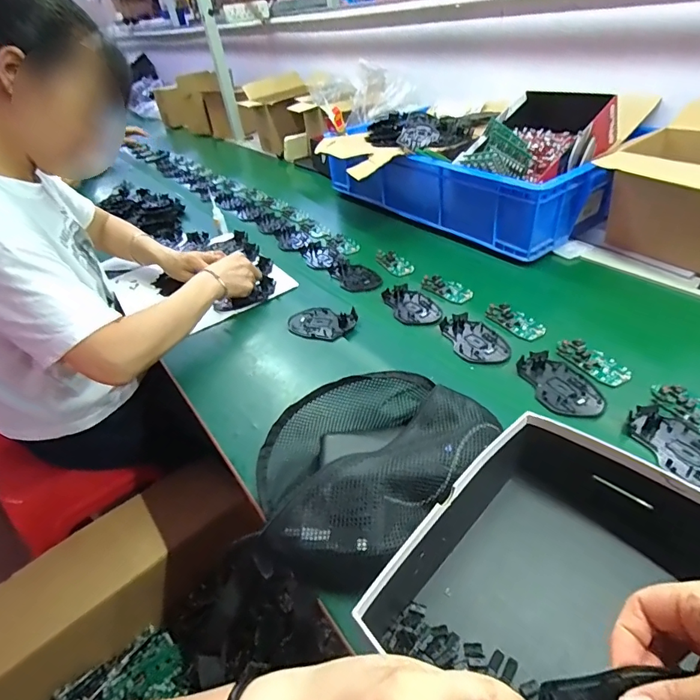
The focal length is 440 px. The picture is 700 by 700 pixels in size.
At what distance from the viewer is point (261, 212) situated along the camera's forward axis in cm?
114.9

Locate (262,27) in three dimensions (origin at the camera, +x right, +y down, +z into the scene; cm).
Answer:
(-33.4, -122.5, 168.2)

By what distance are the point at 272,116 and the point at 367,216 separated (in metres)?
0.62

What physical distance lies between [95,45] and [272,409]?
56.0 centimetres

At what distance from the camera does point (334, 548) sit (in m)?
0.40

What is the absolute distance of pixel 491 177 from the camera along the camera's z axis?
0.77m

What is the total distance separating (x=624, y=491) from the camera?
15.50 inches

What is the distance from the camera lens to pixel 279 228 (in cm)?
106.1

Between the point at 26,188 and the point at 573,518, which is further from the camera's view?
the point at 26,188

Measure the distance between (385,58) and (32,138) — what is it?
3.047ft

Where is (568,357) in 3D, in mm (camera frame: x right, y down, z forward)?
(293, 10, 593)

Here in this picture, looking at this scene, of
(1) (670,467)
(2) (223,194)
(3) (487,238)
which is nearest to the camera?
(1) (670,467)

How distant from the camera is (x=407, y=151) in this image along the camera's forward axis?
88.6cm

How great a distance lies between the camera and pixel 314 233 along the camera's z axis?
3.315 feet

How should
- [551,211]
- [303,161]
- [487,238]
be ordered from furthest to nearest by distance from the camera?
[303,161] > [487,238] > [551,211]

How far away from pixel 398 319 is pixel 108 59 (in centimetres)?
58.1

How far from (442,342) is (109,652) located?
2.551 feet

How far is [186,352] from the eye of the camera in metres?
0.71

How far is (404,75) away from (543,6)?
0.35 meters

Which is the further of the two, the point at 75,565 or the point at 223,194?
the point at 223,194

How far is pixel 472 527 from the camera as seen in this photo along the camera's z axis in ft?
1.41

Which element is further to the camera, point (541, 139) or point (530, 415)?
point (541, 139)

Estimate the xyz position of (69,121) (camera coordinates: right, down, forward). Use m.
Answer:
(-0.428, -0.349, 0.677)
